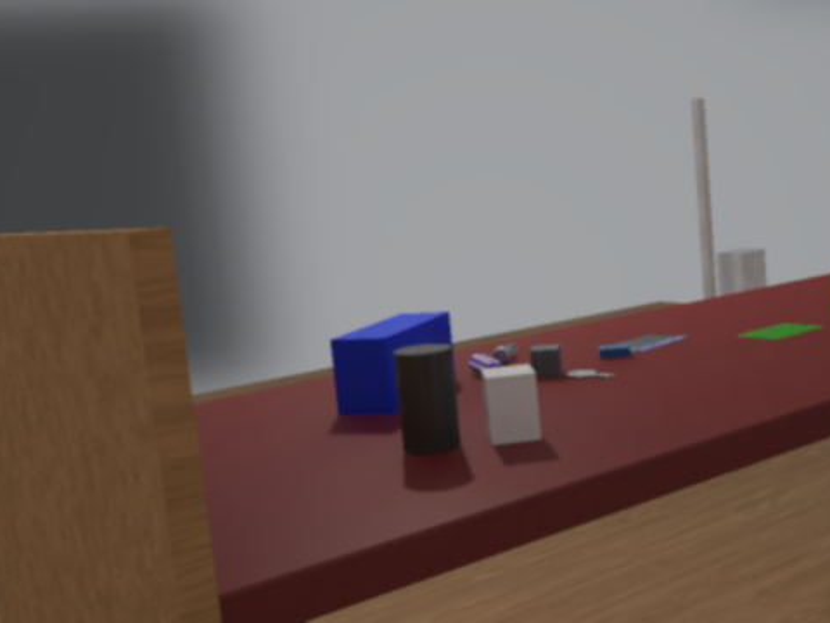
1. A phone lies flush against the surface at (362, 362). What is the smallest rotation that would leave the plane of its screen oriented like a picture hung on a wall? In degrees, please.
0 degrees
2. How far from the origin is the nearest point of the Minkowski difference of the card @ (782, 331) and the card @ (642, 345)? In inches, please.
2.2 in
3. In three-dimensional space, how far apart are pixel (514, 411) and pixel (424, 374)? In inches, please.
2.9 in
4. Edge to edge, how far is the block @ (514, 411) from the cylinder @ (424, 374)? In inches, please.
0.9 in
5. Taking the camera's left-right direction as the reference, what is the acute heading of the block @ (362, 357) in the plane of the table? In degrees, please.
66 degrees
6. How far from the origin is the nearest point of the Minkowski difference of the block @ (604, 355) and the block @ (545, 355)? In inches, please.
2.3 in
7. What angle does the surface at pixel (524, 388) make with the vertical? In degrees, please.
0 degrees
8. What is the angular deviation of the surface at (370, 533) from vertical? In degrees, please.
90 degrees
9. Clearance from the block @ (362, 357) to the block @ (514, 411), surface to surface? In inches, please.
5.0 in
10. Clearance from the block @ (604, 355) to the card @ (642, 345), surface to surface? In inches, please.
0.6 in
